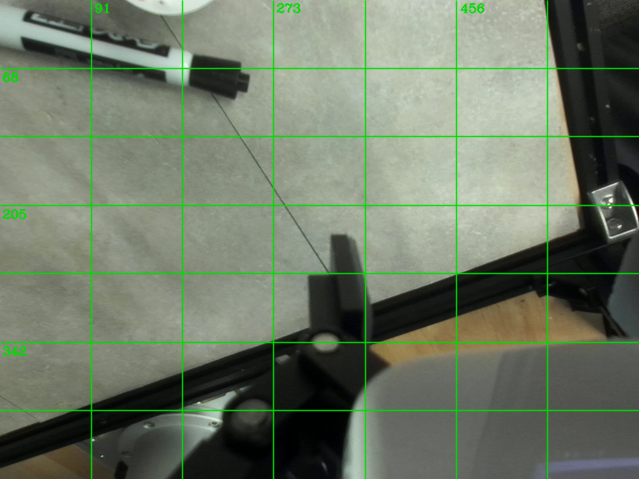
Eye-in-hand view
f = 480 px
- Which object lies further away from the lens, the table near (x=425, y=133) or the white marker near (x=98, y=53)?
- the table
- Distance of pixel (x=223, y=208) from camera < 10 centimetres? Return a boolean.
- false
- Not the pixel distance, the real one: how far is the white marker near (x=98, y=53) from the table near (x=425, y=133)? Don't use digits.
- sixteen centimetres
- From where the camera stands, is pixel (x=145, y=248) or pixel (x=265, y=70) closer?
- pixel (x=265, y=70)
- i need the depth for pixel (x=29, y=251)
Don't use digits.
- twenty-nine centimetres
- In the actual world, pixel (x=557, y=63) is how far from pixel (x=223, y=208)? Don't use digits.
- nineteen centimetres
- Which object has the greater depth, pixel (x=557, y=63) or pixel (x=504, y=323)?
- pixel (x=504, y=323)
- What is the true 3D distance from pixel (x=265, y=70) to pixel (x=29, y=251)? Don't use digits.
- eighteen centimetres
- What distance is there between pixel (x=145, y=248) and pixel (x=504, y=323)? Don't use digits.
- twenty-six centimetres
